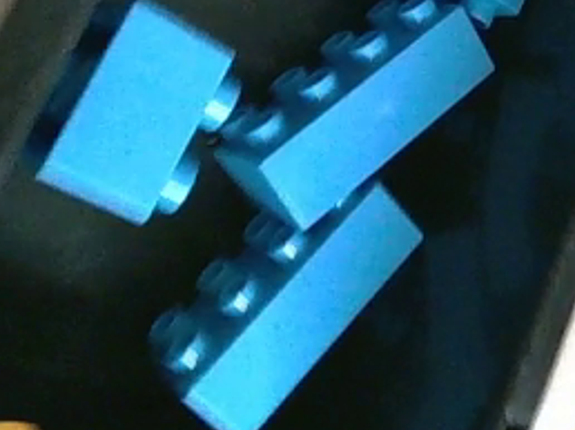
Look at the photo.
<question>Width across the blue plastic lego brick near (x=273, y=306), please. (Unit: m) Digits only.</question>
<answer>0.029</answer>
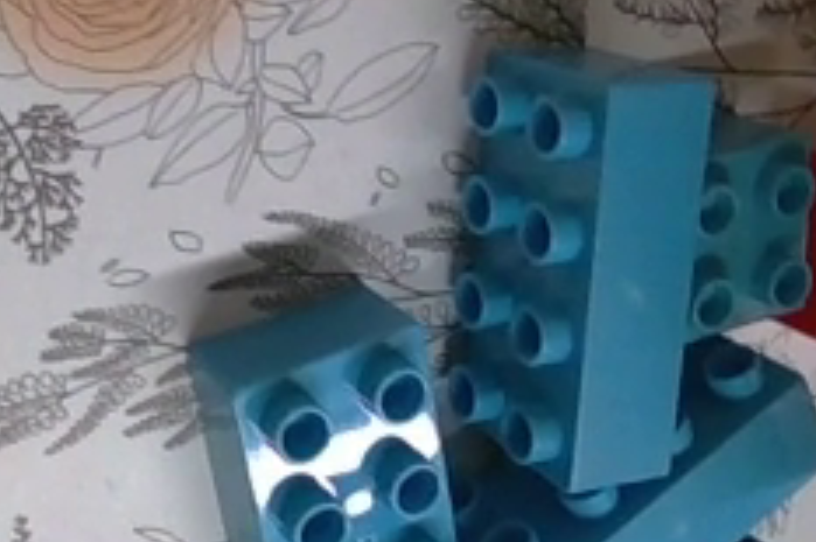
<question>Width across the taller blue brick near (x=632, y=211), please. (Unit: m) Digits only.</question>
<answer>0.060</answer>
